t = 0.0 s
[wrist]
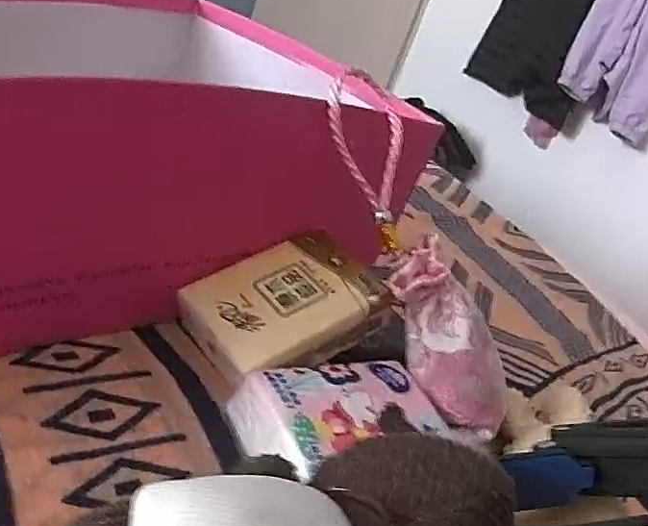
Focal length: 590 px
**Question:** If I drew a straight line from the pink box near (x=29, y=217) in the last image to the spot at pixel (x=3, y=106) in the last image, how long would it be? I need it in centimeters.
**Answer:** 4.1 cm

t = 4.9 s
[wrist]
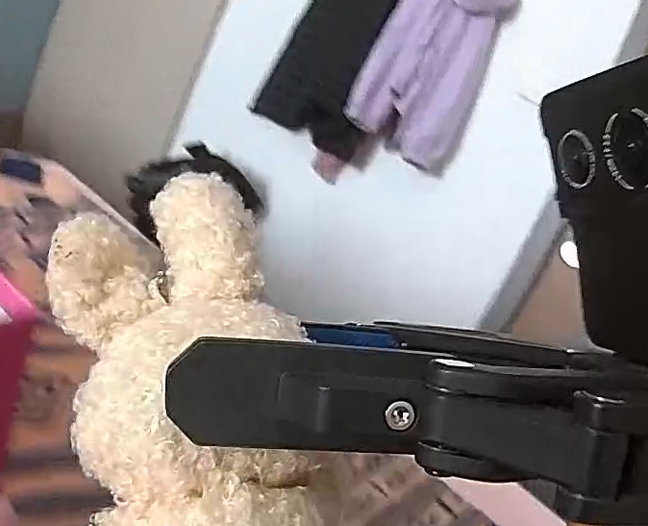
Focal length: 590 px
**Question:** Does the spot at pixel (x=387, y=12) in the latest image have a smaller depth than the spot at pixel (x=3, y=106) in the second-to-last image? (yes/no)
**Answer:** no

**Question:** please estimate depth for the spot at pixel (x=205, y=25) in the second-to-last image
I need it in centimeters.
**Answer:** 40.6 cm

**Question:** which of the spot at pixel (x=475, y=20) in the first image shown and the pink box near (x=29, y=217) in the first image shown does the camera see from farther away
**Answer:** the spot at pixel (x=475, y=20) in the first image shown

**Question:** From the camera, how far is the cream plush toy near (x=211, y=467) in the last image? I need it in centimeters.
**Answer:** 10.2 cm

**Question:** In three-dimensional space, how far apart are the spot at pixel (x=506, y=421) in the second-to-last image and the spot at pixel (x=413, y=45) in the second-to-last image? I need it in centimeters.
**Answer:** 191.2 cm

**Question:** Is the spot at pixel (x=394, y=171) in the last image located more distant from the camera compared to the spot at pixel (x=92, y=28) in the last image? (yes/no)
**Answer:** no

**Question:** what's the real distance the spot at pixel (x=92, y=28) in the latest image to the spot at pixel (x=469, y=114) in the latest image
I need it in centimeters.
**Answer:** 147.5 cm

